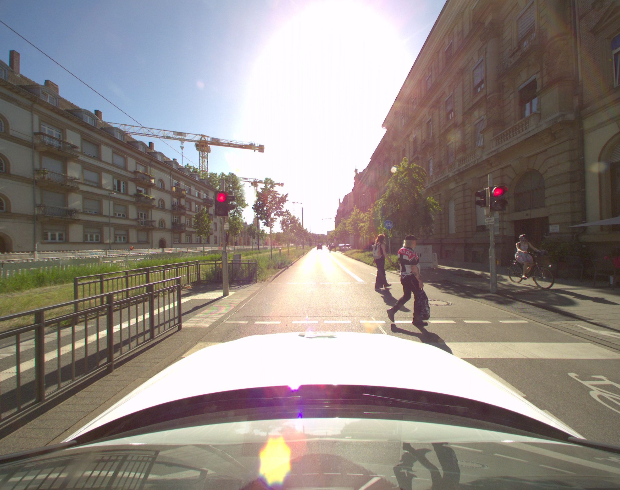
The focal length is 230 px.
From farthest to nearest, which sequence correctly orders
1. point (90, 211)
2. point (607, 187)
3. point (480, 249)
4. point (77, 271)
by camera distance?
point (90, 211)
point (480, 249)
point (77, 271)
point (607, 187)

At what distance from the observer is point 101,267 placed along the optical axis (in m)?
13.8

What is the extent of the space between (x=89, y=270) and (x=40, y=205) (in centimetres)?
1592

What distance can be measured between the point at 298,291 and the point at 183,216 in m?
43.0

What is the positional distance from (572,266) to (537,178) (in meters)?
4.92

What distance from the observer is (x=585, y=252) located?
28.5ft

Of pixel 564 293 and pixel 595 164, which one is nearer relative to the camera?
pixel 564 293

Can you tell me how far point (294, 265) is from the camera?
17.5 meters

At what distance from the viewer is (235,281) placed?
9750 mm

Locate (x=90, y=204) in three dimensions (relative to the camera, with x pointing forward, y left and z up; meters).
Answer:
(25.82, 24.91, 4.24)

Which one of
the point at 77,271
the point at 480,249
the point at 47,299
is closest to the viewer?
the point at 47,299

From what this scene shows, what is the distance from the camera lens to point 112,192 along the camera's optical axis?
28.3 m

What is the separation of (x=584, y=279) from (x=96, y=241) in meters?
39.4

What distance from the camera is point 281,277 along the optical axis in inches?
432

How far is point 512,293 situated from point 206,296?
29.9 feet

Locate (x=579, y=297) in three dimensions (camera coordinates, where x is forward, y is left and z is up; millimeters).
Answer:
(6035, -6901, -1376)

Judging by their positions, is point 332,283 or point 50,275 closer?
point 332,283

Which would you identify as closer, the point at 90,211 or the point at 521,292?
the point at 521,292

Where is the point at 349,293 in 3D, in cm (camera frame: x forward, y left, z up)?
(726, -110, -154)

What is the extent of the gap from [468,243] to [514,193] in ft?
15.2

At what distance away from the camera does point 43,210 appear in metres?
21.2

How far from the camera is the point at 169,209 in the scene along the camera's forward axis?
39.0 m

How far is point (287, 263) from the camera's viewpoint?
15853 millimetres
